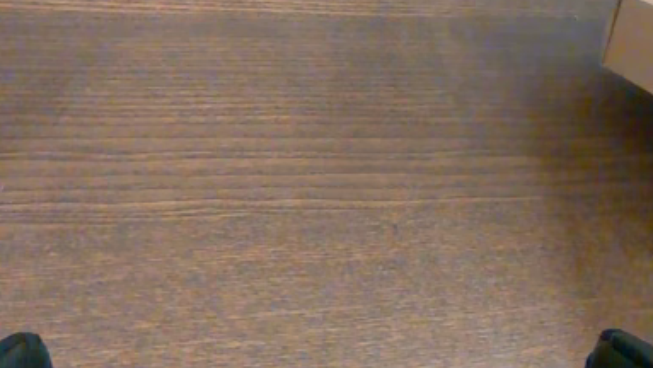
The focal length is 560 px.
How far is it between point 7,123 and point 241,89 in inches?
4.13

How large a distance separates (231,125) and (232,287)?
0.248 feet

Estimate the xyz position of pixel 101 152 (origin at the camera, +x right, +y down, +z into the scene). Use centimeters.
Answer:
(-10.1, -1.4, 24.8)

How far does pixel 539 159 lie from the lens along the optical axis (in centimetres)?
28.7

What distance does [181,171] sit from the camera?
252 mm

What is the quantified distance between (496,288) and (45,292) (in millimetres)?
199

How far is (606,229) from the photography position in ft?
0.926

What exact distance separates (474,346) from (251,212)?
118 millimetres

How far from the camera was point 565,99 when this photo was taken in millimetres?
301

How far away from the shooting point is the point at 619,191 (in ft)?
0.952

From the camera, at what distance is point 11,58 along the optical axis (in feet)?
0.828

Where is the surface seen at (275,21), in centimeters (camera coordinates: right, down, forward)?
(-2.6, -8.4, 28.2)

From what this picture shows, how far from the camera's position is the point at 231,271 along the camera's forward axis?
0.243 m

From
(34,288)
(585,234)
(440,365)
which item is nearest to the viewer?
(34,288)

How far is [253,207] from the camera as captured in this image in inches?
9.96

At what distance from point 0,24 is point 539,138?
0.272m

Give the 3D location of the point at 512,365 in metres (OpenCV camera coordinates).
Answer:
(0.084, 0.083, 0.254)

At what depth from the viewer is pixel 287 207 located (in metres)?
0.256

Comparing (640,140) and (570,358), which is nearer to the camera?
(570,358)

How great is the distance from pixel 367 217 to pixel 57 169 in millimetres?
140

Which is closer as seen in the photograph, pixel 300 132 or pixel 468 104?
pixel 300 132

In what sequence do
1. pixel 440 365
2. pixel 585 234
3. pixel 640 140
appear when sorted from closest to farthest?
pixel 440 365 < pixel 585 234 < pixel 640 140

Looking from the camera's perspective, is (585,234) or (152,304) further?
(585,234)
